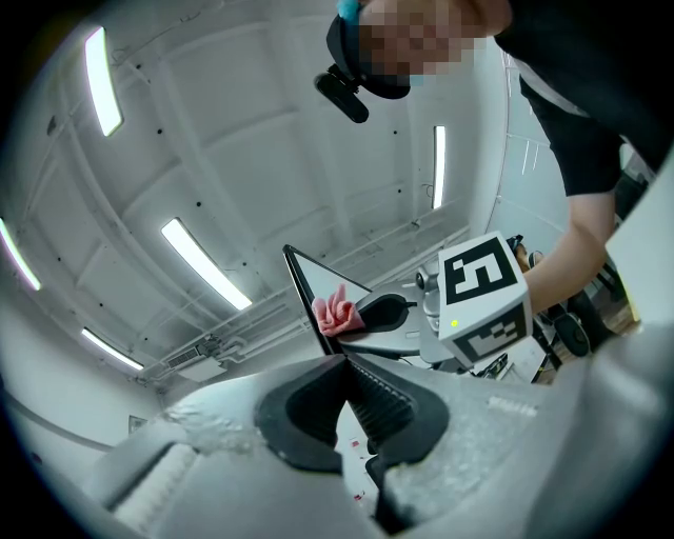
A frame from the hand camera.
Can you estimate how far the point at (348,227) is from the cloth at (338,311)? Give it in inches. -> ~101.9 in.
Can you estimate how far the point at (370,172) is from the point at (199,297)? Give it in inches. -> ~123.8 in.
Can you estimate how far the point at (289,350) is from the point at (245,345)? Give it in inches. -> ~27.2 in.
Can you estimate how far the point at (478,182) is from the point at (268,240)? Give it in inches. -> ~141.7 in.
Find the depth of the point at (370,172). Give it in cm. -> ~221.6 cm.
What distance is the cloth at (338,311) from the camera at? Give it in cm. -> ~18.0 cm.
